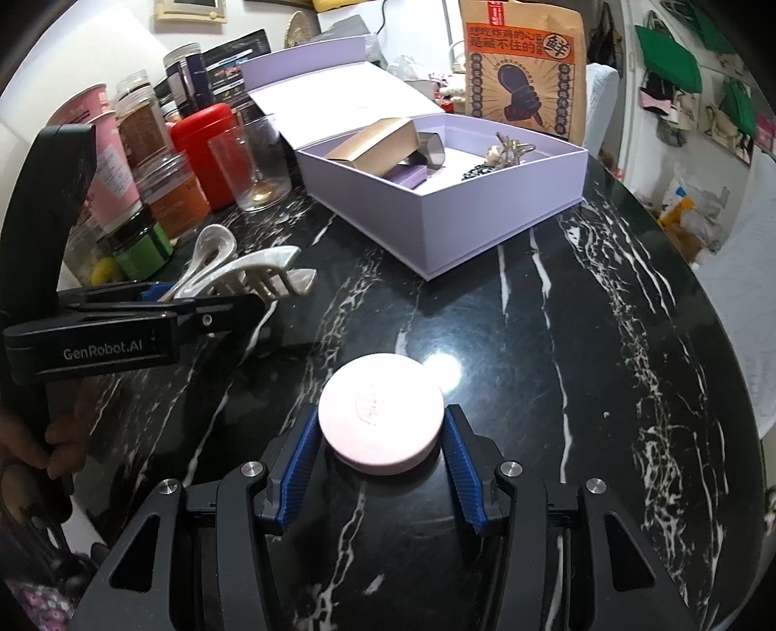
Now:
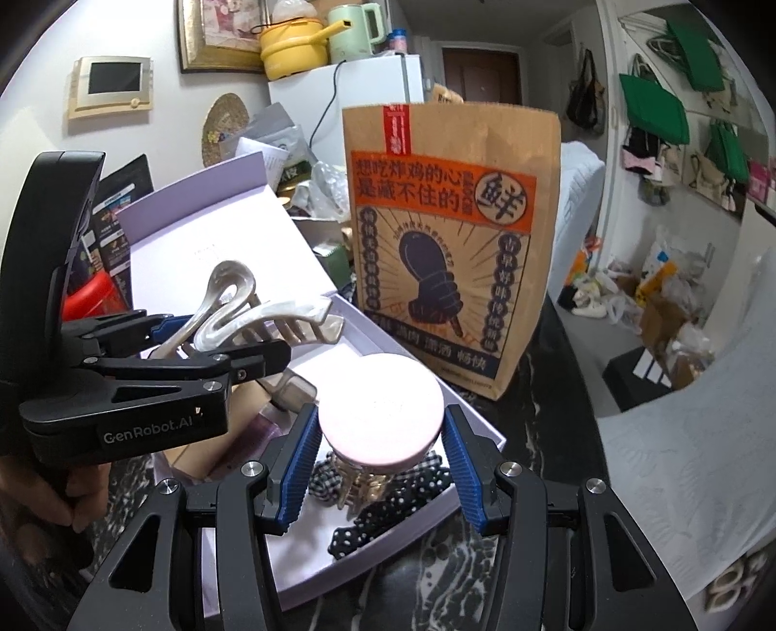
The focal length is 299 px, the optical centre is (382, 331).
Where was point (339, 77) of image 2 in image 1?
[386, 8]
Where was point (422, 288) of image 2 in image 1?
[513, 97]
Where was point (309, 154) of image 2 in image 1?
[380, 56]
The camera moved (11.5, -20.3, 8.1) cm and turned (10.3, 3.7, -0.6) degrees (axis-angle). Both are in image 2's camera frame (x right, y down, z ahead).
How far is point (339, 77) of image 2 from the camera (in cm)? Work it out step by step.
In image 1: (386, 8)
Lens distortion: too large to triangulate
Depth ≈ 67.8 cm
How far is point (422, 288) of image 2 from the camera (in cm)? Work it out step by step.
In image 1: (513, 97)
Lens distortion: too large to triangulate
Depth ≈ 23.5 cm
